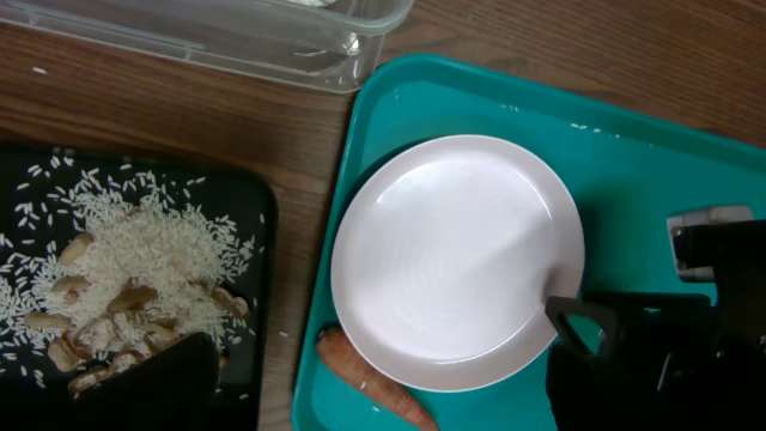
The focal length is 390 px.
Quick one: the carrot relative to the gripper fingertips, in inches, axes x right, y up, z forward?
[-1.1, -2.5, 6.7]
